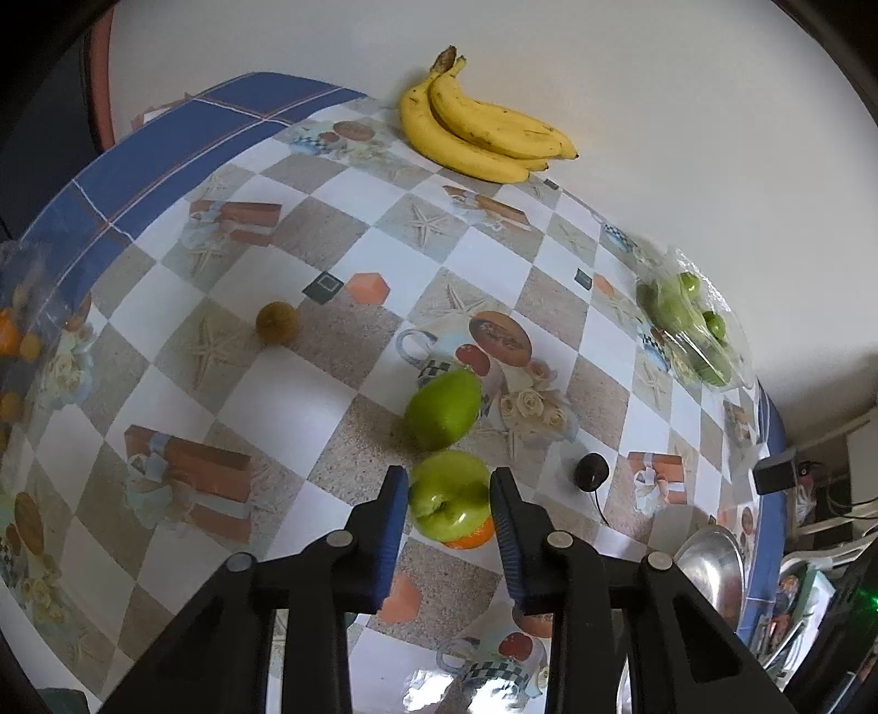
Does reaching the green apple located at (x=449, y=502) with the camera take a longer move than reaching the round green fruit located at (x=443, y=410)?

no

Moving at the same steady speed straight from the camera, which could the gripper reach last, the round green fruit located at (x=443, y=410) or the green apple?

the round green fruit

